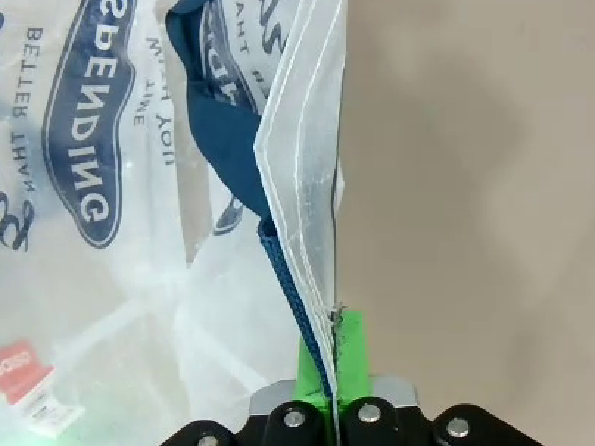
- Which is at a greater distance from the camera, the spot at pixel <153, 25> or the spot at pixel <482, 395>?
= spot at pixel <482, 395>
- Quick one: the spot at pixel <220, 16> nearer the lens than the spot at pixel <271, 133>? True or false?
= False.
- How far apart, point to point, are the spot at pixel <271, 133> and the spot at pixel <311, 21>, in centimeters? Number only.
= 2.4
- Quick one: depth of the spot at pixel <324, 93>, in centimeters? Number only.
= 10.7
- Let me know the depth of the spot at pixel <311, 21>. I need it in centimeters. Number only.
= 10.0
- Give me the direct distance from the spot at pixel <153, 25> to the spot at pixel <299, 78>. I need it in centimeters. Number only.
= 17.6
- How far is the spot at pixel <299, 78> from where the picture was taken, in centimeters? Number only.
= 10.2
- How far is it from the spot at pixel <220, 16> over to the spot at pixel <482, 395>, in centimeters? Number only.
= 27.4
